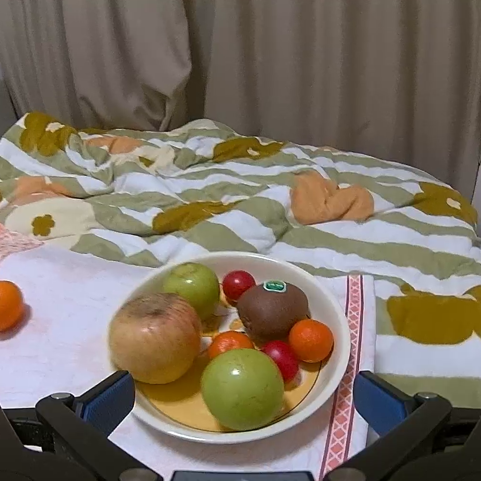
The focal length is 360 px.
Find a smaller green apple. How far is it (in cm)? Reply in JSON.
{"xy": [191, 284], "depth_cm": 29.8}
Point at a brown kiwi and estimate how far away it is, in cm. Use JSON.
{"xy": [273, 307], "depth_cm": 28.9}
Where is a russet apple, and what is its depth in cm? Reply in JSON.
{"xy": [155, 337], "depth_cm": 24.0}
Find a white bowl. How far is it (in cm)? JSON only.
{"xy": [332, 302], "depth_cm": 30.3}
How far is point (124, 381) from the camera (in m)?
0.117
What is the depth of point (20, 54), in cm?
120.3
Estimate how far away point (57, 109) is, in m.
1.384
